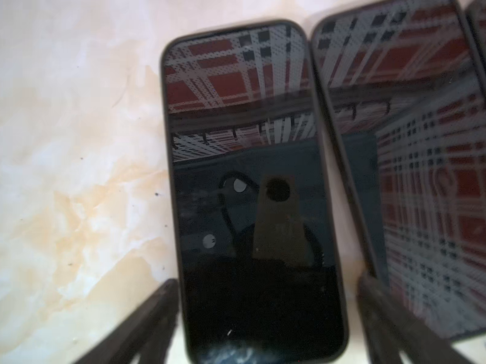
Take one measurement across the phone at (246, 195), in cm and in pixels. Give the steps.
Real size ≈ 7.5 cm
Opposite edges: (173, 204), (327, 187)
Size in pixels = √((327 - 173)² + (204 - 187)²) = 155 px
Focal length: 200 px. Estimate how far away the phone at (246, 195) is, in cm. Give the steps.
Distance = focal length · real size / size in pixels = 200 · 7.5 / 155 = 9.7 cm
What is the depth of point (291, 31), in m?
0.10
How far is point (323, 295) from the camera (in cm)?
9.4
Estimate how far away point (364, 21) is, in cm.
10.3
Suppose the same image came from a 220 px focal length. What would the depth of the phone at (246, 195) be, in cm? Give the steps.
Distance = focal length · real size / size in pixels = 220 · 7.5 / 155 = 10.6 cm
